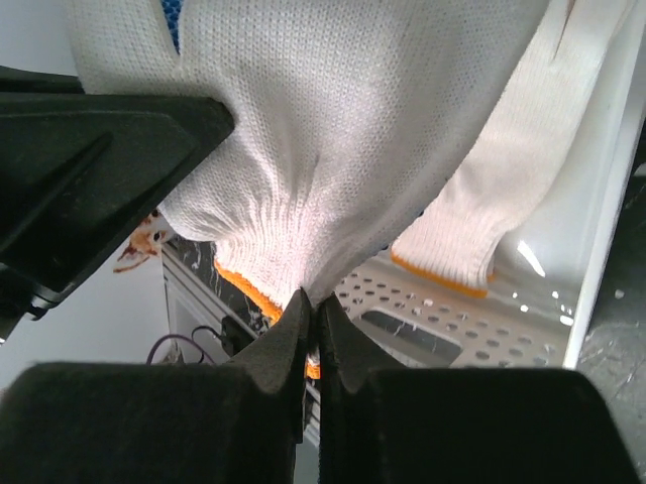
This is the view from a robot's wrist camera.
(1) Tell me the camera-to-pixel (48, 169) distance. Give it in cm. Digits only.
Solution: 11.8
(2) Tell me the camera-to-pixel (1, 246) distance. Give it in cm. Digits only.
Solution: 11.7
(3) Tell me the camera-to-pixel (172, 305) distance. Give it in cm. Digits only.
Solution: 78.0
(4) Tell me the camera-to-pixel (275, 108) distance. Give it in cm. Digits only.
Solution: 11.8
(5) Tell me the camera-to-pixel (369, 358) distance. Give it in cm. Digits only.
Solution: 8.1
